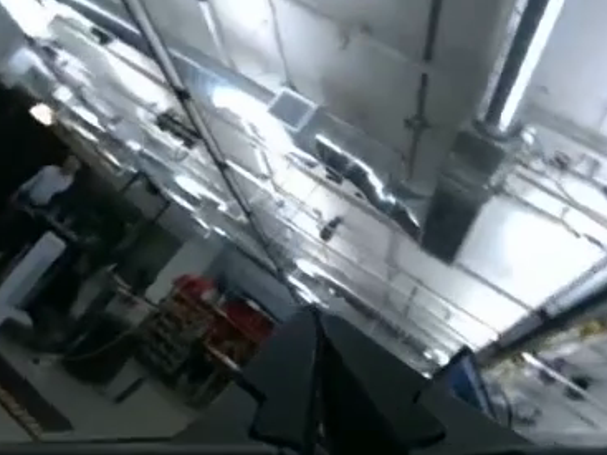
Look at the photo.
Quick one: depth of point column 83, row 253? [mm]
3983 millimetres, roughly.
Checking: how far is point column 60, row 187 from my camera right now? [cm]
Somewhere near 396.1 centimetres.
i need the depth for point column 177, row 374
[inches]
I'd estimate 157.9 inches.
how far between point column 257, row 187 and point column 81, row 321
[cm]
Best guess: 178.9 centimetres.
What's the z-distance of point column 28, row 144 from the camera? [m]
Approximately 3.907 metres.
